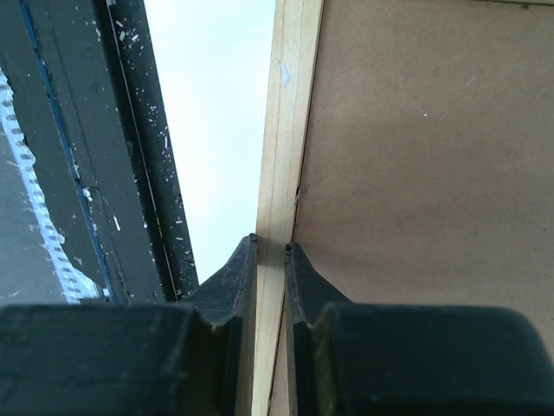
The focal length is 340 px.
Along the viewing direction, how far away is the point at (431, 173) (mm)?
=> about 146 millimetres
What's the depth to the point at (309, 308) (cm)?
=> about 7.7 centimetres
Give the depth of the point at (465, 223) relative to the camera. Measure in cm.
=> about 15.6 centimetres
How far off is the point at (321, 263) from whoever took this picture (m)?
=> about 0.167 metres
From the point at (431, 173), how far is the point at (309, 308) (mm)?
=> about 99 millimetres
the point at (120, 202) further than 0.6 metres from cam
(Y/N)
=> N
